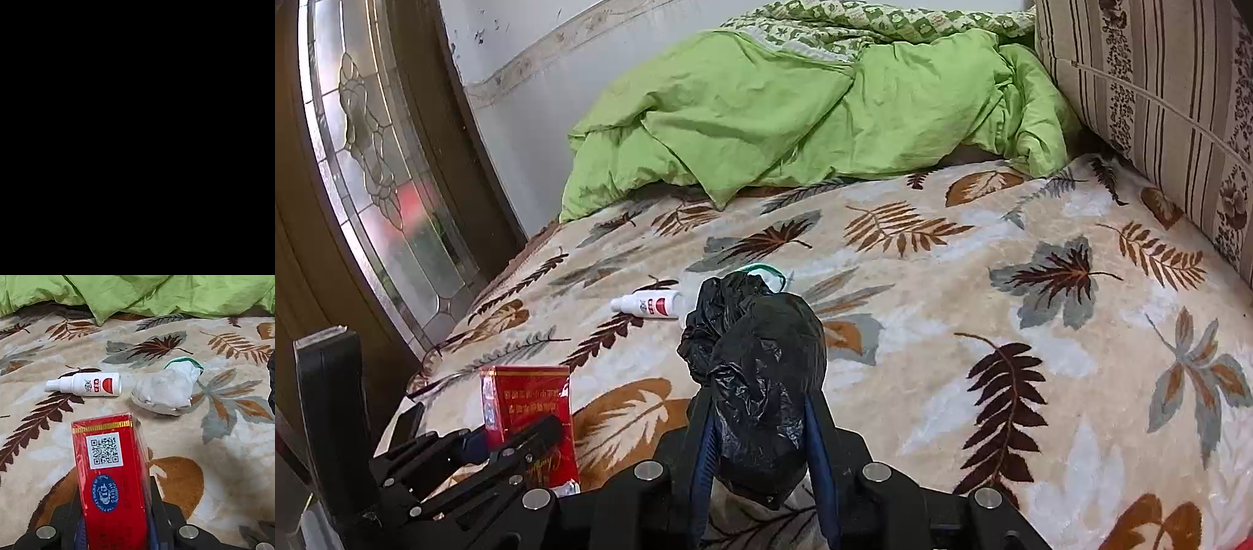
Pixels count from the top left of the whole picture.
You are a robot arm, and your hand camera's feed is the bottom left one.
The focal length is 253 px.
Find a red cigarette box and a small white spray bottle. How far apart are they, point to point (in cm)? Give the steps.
Red cigarette box: pixel (112, 498), depth ≈ 8.9 cm
Small white spray bottle: pixel (86, 384), depth ≈ 31.1 cm
Offset in the image plane ≈ 8.1 cm
Depth offset = 31.1 - 8.9 = 22.2 cm
Distance = sqrt(offset in the image plane^2 + depth offset^2) = sqrt(8.1^2 + 22.2^2) = 23.6 cm
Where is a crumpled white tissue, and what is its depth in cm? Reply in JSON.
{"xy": [166, 392], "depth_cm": 25.8}
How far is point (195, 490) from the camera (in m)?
0.201
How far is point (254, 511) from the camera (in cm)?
17.4
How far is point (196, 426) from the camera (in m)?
0.269
